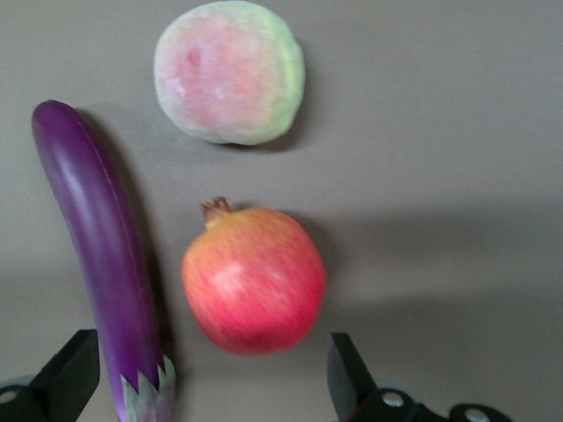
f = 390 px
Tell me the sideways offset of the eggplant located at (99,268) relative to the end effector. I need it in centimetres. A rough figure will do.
7 cm to the left
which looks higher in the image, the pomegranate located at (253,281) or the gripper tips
the pomegranate located at (253,281)
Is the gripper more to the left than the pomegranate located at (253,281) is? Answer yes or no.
yes
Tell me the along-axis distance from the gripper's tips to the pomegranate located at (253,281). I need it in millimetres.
around 16 mm
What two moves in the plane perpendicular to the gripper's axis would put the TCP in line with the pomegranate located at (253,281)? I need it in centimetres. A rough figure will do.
2 cm to the right, 2 cm up
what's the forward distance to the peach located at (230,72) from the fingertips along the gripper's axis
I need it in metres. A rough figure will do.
around 0.03 m
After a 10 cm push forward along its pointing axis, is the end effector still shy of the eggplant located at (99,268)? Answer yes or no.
no
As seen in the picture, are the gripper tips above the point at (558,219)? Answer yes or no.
no
